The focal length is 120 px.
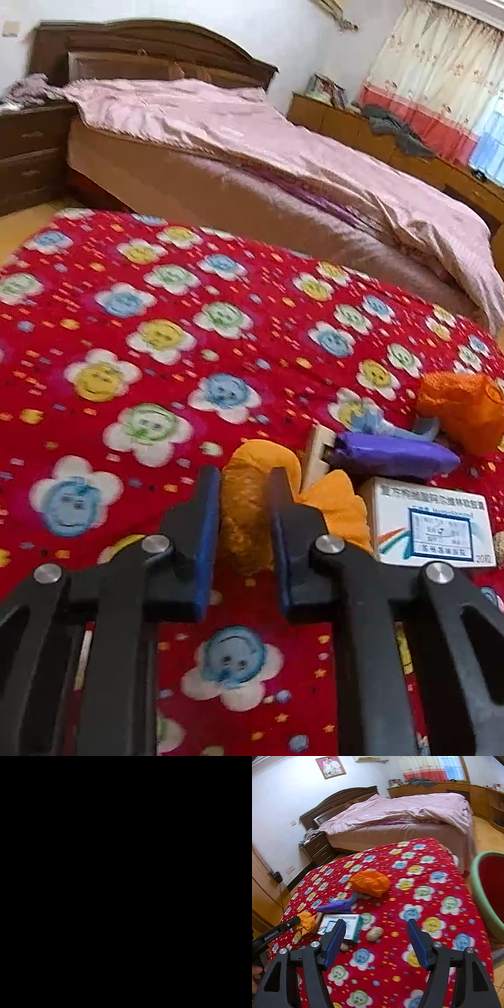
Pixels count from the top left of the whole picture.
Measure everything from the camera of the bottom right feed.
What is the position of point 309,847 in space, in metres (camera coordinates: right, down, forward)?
(-1.049, -0.552, 1.561)

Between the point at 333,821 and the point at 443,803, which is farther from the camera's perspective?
the point at 333,821

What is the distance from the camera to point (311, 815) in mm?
1656

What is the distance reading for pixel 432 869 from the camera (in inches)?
9.91

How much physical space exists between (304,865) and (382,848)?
2.002 m

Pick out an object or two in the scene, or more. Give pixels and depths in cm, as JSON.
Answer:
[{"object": "bed", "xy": [394, 819], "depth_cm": 91.3}]

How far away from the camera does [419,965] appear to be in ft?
0.422

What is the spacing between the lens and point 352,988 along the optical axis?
0.126m

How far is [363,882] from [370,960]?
0.138 meters

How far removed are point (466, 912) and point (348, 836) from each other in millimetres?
1448

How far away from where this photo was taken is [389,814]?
964 mm

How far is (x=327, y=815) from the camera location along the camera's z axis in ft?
6.043

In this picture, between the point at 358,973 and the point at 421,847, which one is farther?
the point at 421,847

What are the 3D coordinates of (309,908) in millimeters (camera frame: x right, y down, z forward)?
(-199, 75, 300)

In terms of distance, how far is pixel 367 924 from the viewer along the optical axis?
209 millimetres

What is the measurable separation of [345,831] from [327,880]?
1167 mm

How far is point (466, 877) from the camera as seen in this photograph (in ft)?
2.379

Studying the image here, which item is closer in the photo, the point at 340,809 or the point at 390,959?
the point at 390,959
